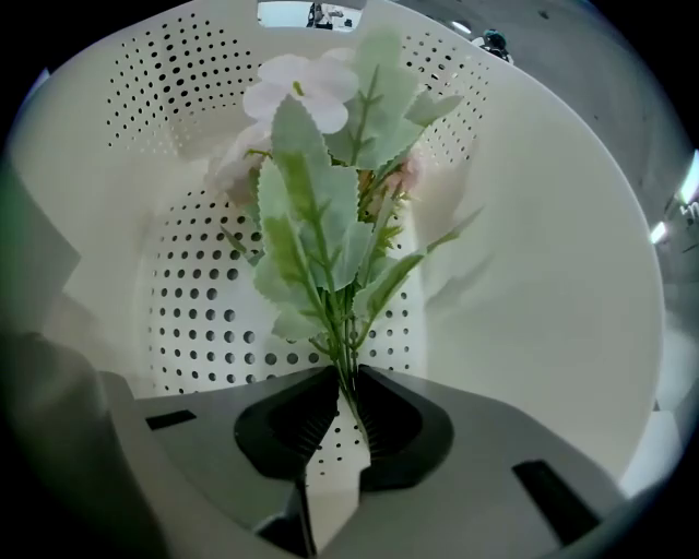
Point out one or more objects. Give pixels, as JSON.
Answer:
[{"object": "basket", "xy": [546, 328]}, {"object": "flowers", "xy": [317, 218]}]

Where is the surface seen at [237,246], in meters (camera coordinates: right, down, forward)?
(-0.078, -0.026, 0.101)

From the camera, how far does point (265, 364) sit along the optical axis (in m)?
0.092

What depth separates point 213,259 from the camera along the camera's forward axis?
0.097 m

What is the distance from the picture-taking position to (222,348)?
0.285 feet

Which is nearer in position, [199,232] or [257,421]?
[257,421]

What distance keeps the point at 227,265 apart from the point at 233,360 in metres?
0.064

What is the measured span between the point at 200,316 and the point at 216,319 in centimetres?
1.3

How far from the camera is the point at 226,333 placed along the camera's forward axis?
0.090 m

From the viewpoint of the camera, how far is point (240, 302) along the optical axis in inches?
3.80

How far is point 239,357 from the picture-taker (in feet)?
0.291

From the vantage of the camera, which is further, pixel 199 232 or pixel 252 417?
pixel 199 232

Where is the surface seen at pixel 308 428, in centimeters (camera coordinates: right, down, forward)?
(-2.2, 7.7, 6.9)

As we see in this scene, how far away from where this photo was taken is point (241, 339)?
9.2 centimetres

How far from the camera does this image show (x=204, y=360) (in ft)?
0.268

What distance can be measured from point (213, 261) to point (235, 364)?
7.2 cm

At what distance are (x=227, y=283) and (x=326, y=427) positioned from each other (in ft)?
0.373
